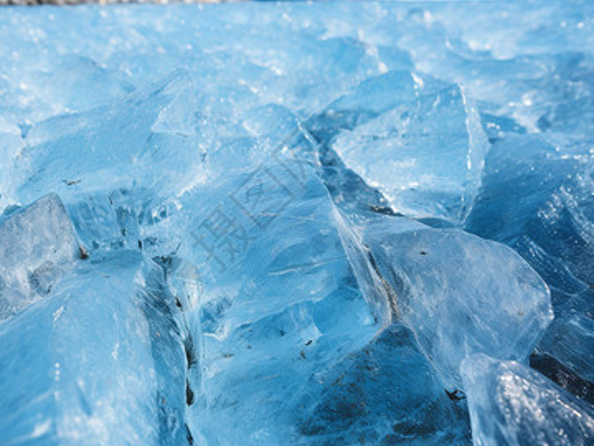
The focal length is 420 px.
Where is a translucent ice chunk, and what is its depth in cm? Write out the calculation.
Position in the image: (459, 293)
Opposite edges: (355, 225), (535, 342)
Span in the image = √((535 − 355)² + (342 − 225)²) = 215 px
Actual span ≈ 40.0 cm
Depth = focal length × actual span / span in the image = 420 × 40.0 / 215 = 78.1 cm
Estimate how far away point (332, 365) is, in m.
0.75
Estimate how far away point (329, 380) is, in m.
0.74
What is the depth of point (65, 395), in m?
0.57
